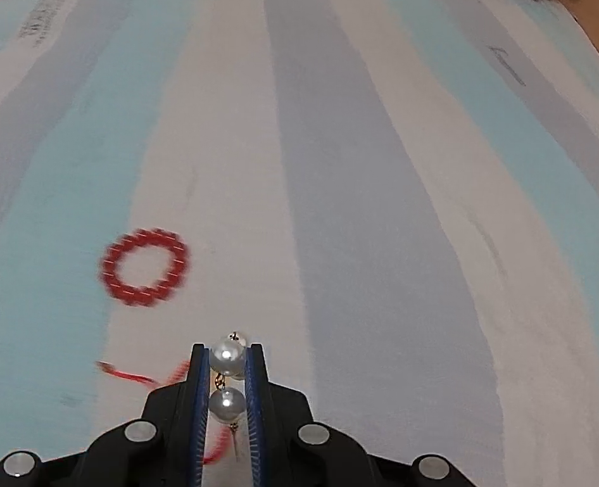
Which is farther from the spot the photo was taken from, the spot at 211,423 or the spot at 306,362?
the spot at 306,362

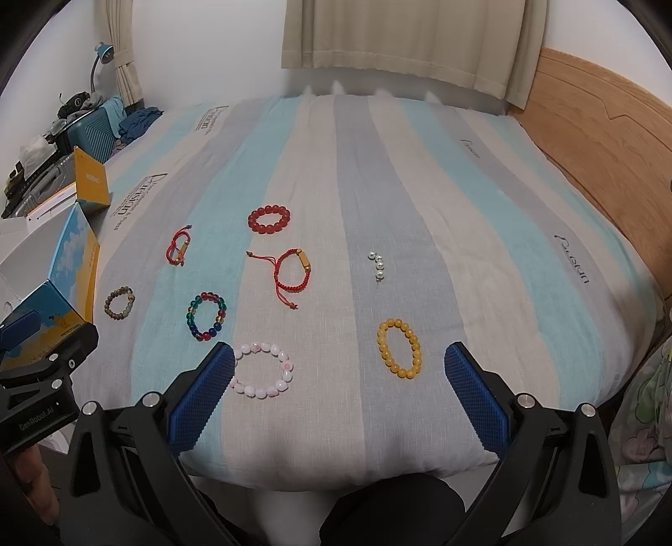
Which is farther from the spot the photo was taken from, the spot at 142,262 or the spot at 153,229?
the spot at 153,229

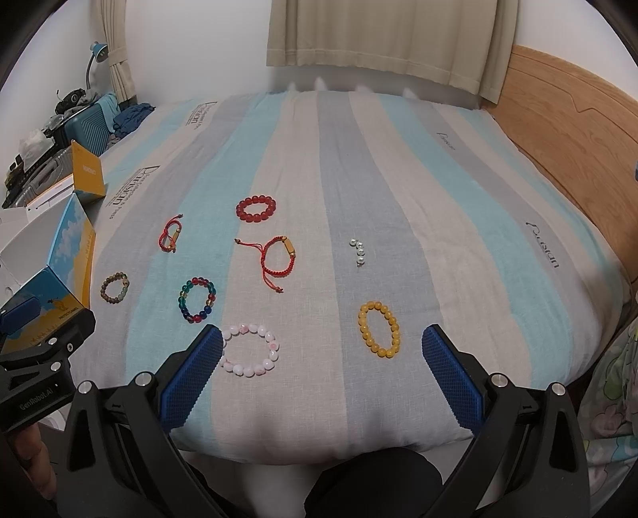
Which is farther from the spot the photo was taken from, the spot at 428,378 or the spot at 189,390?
the spot at 428,378

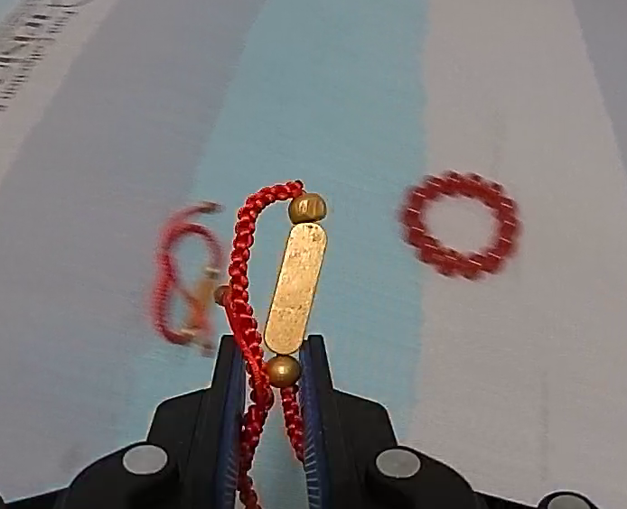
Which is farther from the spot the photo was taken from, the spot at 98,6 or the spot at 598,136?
the spot at 98,6

